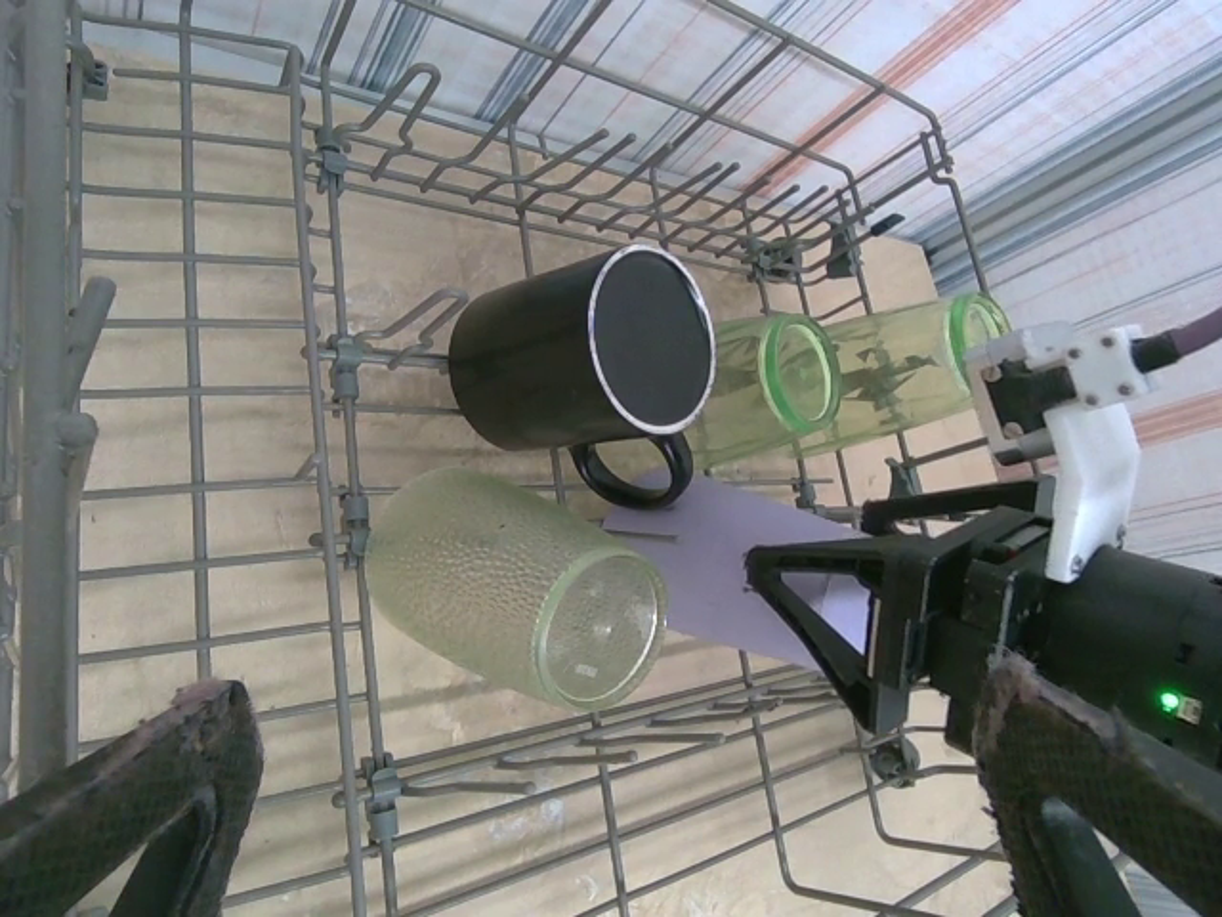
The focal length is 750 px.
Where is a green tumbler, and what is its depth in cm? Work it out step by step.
Pixel: (774, 392)
Endpoints: (741, 320), (775, 446)
Size in pixels = √((775 − 741)² + (446 − 320)²) = 131 px
Actual size ≈ 6.7 cm
Distance = focal length × actual size ÷ size in pixels = 750 × 6.7 ÷ 131 = 38.4 cm
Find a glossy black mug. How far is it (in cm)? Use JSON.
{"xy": [575, 358], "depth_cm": 29.1}
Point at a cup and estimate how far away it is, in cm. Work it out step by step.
Pixel: (485, 572)
Endpoints: (472, 669), (557, 507)
Size in pixels = √((557 − 472)² + (669 − 507)²) = 183 px
Actual size ≈ 6.5 cm
Distance = focal length × actual size ÷ size in pixels = 750 × 6.5 ÷ 183 = 26.6 cm
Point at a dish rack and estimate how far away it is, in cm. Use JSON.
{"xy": [485, 191], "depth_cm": 40.9}
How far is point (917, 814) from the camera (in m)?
0.528
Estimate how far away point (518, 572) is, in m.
0.248
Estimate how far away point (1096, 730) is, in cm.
7.3
